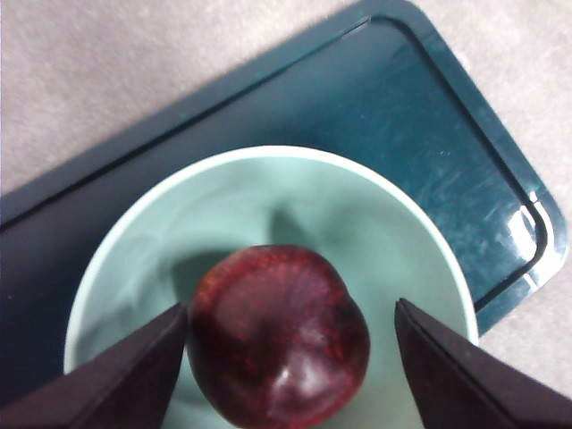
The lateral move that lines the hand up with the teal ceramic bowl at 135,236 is 0.049 m to the left.
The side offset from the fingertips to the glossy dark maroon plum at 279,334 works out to 0.005 m to the left.
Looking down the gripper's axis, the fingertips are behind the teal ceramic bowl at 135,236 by 0.008 m.
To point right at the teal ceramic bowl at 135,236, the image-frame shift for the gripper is up.
